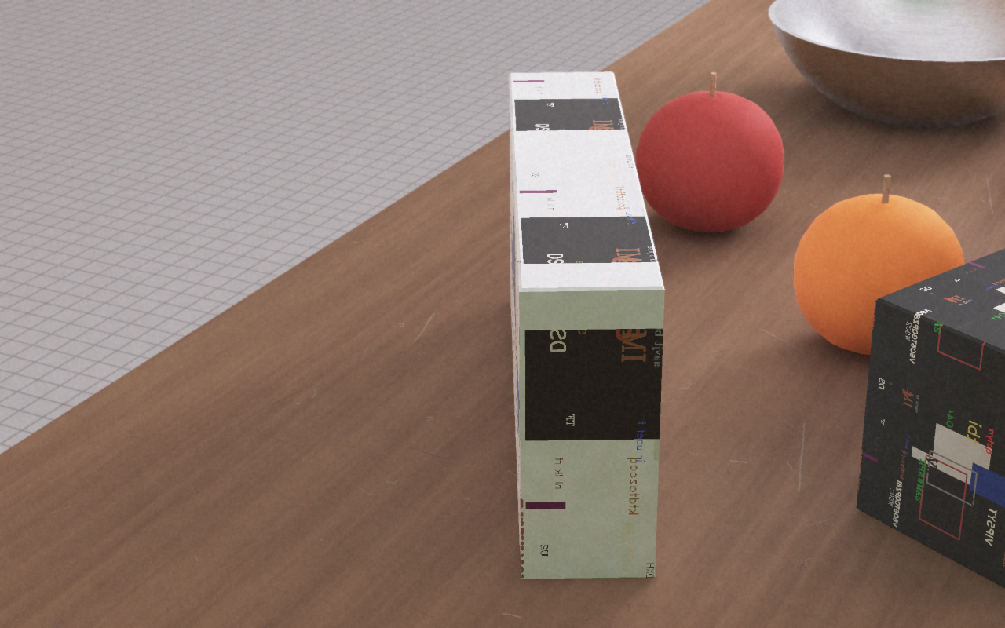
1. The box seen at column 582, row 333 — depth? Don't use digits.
forty-six centimetres
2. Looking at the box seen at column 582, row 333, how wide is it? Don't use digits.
four centimetres
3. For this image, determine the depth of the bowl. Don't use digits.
ninety-four centimetres
